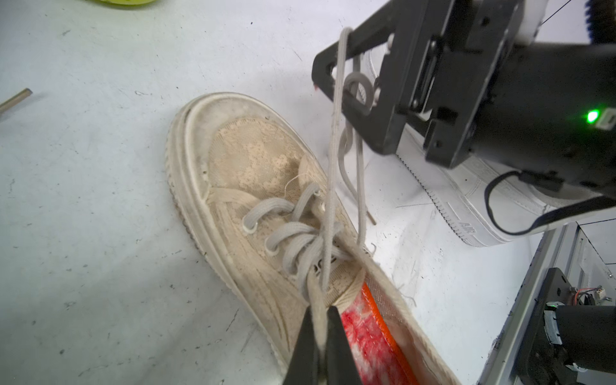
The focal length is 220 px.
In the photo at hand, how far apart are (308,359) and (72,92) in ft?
0.67

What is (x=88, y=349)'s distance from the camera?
10.7 cm

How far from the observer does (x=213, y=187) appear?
0.12 meters

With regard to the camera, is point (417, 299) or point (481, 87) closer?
point (481, 87)

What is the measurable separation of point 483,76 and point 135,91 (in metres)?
0.21

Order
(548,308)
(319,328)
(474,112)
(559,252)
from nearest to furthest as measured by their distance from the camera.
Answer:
(319,328), (474,112), (548,308), (559,252)

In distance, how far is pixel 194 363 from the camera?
0.12 meters

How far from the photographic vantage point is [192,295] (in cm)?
13.2

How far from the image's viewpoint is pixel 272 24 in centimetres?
25.2

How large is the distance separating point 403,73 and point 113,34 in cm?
21.5

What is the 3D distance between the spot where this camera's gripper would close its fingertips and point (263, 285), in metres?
0.03

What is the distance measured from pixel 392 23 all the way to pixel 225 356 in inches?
7.59

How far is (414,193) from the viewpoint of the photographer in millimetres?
256

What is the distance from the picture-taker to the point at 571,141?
91 mm

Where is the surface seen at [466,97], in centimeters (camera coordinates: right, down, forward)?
(6.7, -4.0, 9.6)

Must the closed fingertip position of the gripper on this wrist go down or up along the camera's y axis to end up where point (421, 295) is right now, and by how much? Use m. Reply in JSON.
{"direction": "down", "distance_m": 0.042}

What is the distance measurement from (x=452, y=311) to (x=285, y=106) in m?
0.26

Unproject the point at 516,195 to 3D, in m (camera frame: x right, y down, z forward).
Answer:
(0.191, 0.002, 0.207)

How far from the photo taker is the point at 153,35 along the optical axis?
18.0 cm

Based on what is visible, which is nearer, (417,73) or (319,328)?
(319,328)

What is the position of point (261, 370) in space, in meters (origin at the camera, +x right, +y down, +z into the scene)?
(-0.034, 0.104, 0.135)

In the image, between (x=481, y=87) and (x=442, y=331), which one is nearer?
(x=481, y=87)

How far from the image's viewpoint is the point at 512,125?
10.1 centimetres

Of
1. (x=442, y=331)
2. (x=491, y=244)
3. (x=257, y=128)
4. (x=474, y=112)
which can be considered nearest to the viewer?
(x=474, y=112)

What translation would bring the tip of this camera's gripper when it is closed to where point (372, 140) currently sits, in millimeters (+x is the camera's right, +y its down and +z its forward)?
(29, -76, 18)

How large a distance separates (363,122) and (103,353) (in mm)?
174

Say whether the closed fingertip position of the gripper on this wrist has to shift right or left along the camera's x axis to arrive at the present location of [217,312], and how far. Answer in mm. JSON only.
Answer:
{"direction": "left", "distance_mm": 62}
